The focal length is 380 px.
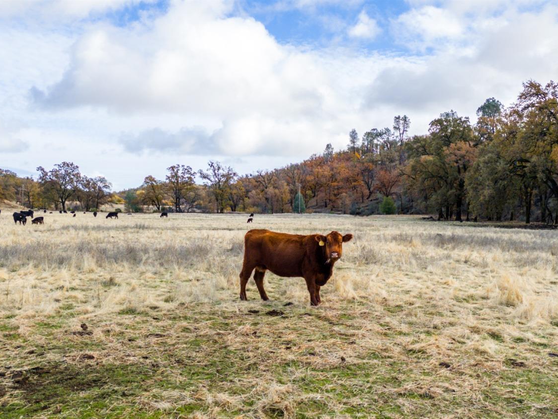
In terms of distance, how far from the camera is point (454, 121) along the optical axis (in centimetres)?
5981

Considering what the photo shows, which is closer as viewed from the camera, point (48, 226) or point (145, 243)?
point (145, 243)

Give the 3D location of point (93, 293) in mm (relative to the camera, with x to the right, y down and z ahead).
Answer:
(-3945, 1793, 8166)

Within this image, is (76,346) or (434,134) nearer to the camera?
(76,346)

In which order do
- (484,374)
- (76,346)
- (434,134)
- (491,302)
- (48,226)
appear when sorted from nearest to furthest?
(484,374)
(76,346)
(491,302)
(48,226)
(434,134)

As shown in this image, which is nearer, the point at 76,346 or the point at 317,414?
the point at 317,414

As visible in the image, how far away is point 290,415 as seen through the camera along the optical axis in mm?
3342

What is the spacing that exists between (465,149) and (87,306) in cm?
5675

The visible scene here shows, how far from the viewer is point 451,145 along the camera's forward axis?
5445 centimetres

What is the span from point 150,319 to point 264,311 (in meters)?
1.94

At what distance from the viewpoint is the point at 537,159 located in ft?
120

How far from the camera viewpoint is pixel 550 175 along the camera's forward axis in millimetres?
38367

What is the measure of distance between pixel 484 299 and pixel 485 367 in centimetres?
399

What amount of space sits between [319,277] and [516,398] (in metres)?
3.86

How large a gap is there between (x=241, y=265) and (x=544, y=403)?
9.23 m

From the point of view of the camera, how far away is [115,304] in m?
7.23

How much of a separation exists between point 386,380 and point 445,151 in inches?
2238

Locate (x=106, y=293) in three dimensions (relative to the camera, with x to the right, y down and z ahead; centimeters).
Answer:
(-364, 178, 812)

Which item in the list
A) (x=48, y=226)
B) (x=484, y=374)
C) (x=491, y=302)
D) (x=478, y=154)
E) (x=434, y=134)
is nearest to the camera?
(x=484, y=374)

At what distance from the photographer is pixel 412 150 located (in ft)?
215

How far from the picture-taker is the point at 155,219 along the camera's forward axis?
47.9 metres

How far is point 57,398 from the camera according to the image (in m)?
3.68

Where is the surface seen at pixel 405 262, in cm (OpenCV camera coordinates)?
(414, 175, 1230)
